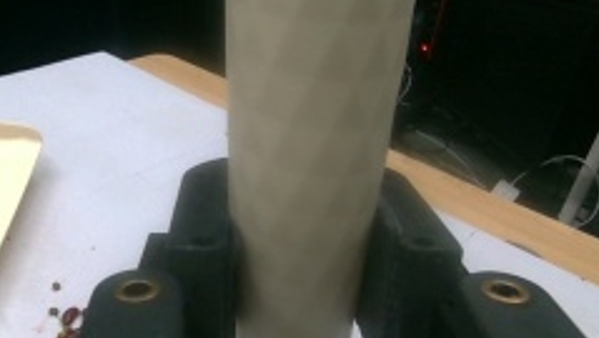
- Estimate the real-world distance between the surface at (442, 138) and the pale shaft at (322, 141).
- 209.7 centimetres
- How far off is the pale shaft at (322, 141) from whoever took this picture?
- 7.2 centimetres
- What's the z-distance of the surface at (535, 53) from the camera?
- 172.2 centimetres
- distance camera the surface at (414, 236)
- 7.9 centimetres
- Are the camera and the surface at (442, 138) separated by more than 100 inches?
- nope
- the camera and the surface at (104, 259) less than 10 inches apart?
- nope
